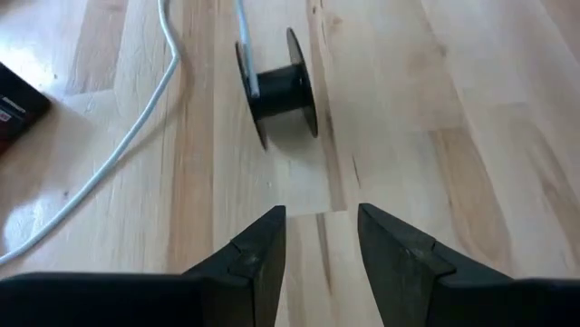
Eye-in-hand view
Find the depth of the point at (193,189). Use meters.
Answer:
Roughly 0.201m from the viewpoint.
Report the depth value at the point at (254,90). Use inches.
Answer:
I'd say 7.1in.
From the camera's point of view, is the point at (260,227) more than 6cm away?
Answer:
Yes.
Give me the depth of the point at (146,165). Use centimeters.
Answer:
Looks like 21.2cm.
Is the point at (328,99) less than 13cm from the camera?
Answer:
No.
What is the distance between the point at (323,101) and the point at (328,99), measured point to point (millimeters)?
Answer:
4mm or so.
